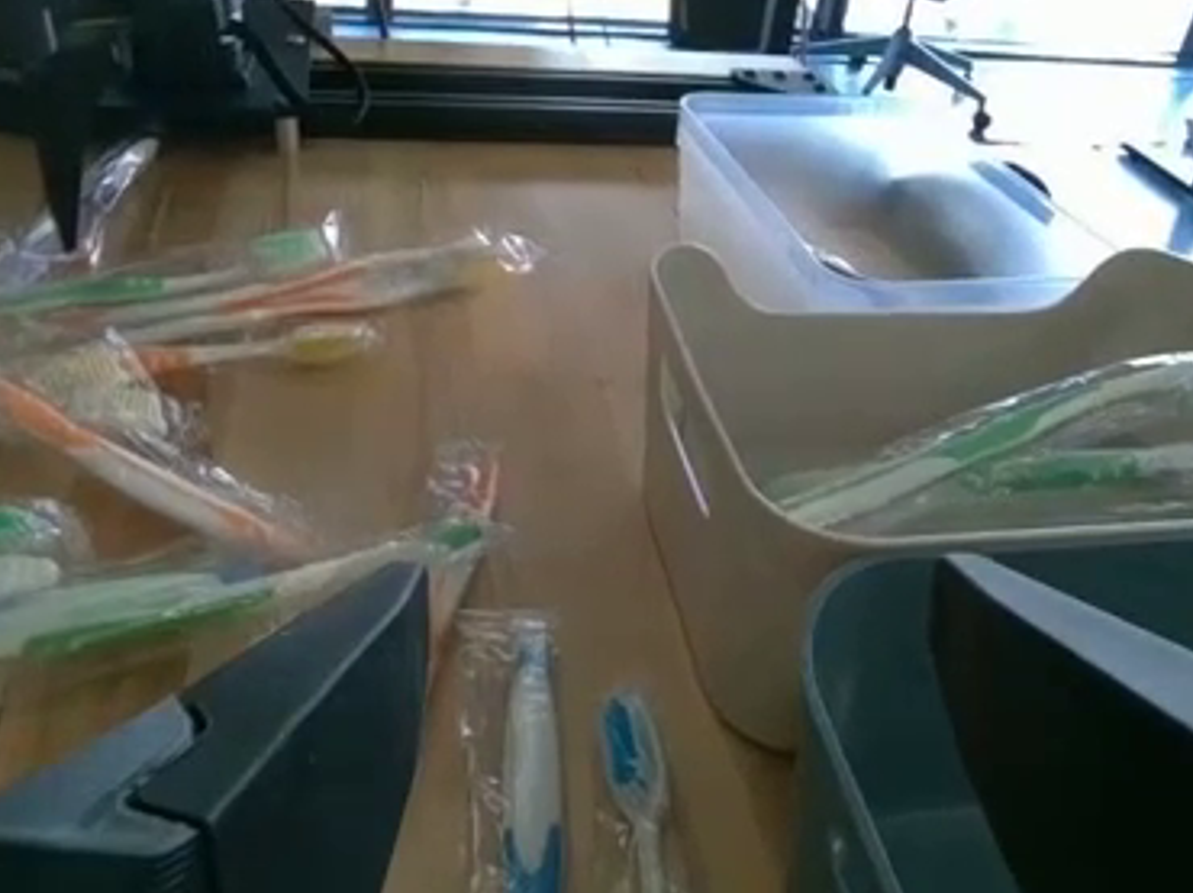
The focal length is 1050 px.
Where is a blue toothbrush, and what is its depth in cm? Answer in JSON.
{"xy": [533, 852], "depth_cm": 23.3}
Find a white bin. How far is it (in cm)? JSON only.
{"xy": [827, 178], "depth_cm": 51.9}
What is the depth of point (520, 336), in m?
0.42
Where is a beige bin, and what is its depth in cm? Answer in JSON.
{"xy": [785, 394], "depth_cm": 35.7}
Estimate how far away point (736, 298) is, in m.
0.33
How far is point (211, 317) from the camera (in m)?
0.39
